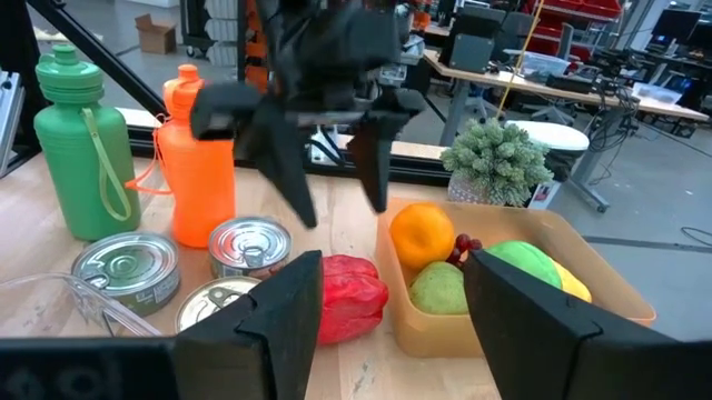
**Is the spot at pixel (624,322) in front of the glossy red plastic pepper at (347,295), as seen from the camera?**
Yes

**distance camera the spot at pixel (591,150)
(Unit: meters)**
I'd estimate 2.582 m.

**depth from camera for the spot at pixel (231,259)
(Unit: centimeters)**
Estimated at 35.7 cm.

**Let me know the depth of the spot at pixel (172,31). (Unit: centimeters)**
Maybe 383.9 cm.

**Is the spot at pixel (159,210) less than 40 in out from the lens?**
Yes

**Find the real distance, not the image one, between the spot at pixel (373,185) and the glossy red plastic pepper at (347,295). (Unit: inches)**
Approximately 3.8 in.

